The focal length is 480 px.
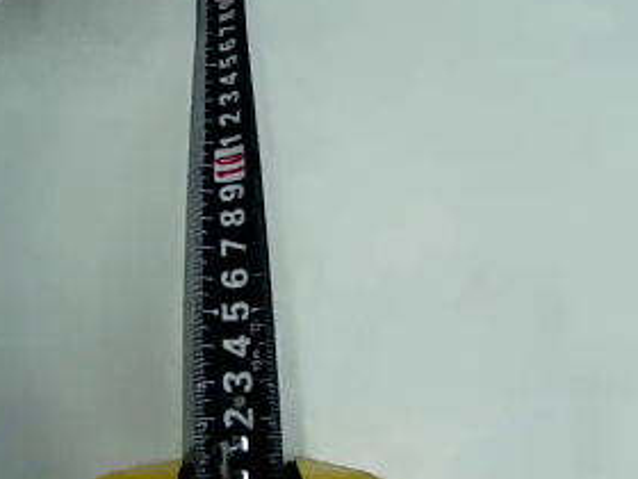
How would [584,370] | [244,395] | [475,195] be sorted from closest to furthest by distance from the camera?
[244,395]
[584,370]
[475,195]

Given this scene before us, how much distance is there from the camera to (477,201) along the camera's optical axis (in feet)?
0.551

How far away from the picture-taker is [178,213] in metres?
0.155

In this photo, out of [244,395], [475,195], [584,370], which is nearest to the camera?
[244,395]

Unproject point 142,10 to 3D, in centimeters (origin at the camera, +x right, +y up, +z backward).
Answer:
(-7.9, 10.9, -19.9)

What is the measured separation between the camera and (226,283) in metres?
0.137

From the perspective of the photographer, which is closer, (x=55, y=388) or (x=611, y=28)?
(x=55, y=388)

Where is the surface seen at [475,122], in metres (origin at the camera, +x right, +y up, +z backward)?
(0.064, 0.046, -0.184)

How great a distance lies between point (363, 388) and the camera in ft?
0.450

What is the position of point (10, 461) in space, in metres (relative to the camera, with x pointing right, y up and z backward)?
(-0.090, -0.069, -0.114)

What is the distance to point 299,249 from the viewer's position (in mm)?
154

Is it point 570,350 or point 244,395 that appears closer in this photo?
point 244,395

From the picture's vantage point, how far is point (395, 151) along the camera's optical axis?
0.174m

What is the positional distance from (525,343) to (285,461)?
84 millimetres

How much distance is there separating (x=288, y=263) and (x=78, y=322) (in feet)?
0.226

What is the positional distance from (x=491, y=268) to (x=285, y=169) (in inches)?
3.07

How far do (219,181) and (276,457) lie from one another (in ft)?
0.283

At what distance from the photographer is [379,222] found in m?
0.161

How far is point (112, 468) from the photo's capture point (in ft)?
0.389

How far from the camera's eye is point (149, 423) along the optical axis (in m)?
0.126

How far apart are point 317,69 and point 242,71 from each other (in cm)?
3.2

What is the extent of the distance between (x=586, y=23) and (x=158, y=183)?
248mm
